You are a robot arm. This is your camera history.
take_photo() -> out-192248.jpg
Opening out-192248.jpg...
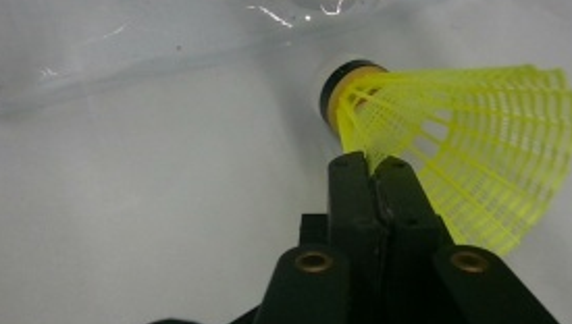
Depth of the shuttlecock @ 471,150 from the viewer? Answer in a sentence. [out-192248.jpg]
The z-distance from the camera to the shuttlecock @ 471,150 is 0.128 metres.
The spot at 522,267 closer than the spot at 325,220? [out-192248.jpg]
No
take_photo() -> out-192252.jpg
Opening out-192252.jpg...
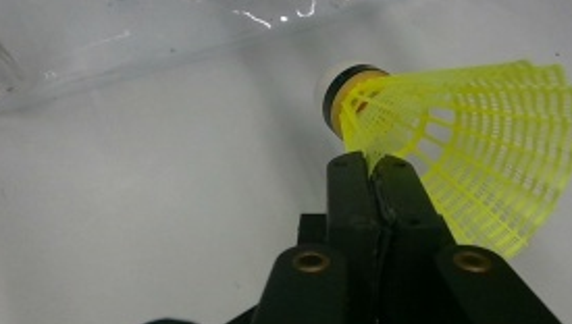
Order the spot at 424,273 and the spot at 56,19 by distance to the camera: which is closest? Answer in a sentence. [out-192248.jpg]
In the comparison between the spot at 424,273 and the spot at 56,19, the closer to the camera is the spot at 424,273.
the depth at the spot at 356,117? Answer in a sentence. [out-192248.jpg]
The distance between the lens and the spot at 356,117 is 0.127 metres.
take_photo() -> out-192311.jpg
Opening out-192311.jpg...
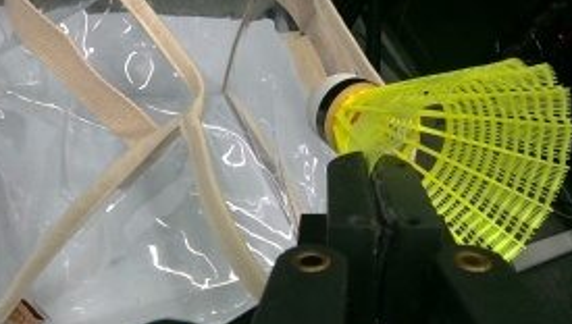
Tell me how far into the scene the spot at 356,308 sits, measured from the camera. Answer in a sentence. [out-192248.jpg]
The spot at 356,308 has a depth from the camera of 0.077 metres.
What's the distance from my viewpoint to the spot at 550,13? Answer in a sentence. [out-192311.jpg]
The range from the camera to the spot at 550,13 is 1.519 metres.
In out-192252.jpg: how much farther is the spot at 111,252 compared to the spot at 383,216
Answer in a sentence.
The front-to-back separation from the spot at 383,216 back to the spot at 111,252 is 0.082 metres.
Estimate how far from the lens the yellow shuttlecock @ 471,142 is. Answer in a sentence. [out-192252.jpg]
The photo places the yellow shuttlecock @ 471,142 at a depth of 0.129 metres.
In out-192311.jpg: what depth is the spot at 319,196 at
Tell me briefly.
The depth of the spot at 319,196 is 0.436 metres.
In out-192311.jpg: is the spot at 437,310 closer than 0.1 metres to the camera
Yes
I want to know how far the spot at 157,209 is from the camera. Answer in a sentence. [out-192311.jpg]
The camera is separated from the spot at 157,209 by 0.378 metres.
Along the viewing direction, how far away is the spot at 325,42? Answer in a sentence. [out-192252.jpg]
From where the picture was taken, the spot at 325,42 is about 0.208 metres away.
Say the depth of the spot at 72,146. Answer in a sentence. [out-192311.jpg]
The camera sees the spot at 72,146 at a depth of 0.383 metres.
